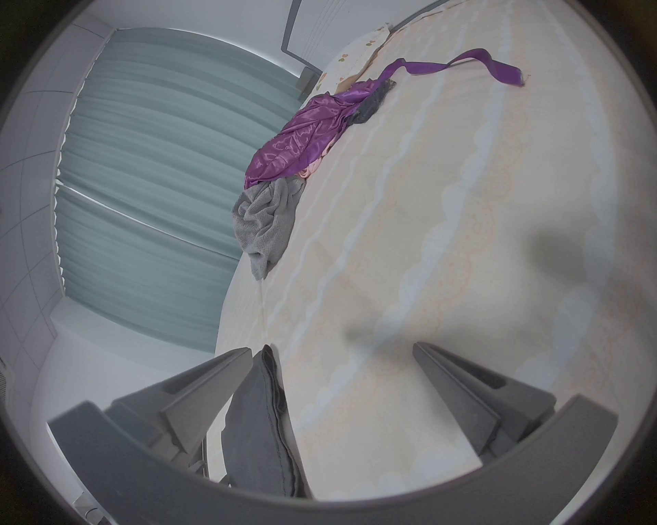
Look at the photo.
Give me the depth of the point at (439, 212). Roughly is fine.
About 10 centimetres from the camera.
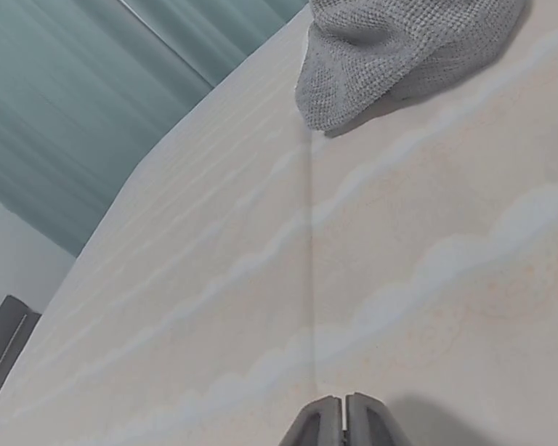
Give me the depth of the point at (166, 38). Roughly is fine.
About 143 centimetres from the camera.
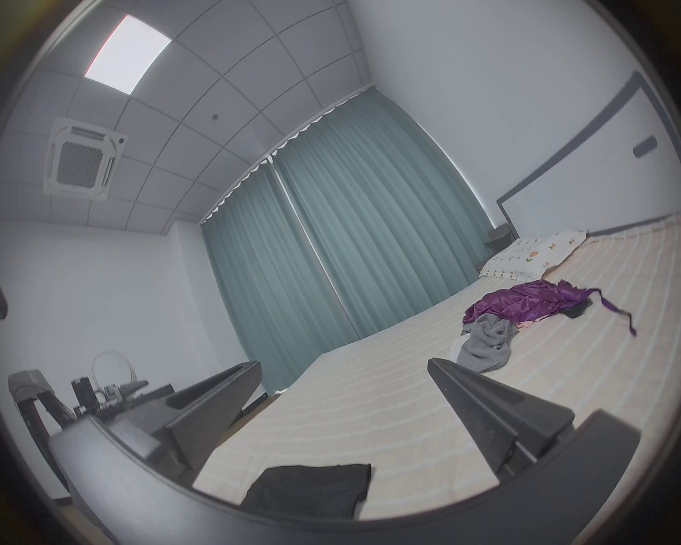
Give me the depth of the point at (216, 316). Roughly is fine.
About 217 centimetres from the camera.
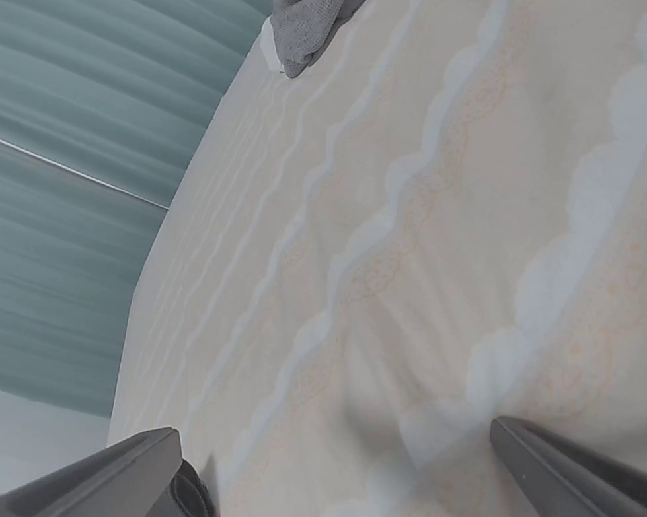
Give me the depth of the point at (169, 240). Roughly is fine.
About 78 centimetres from the camera.
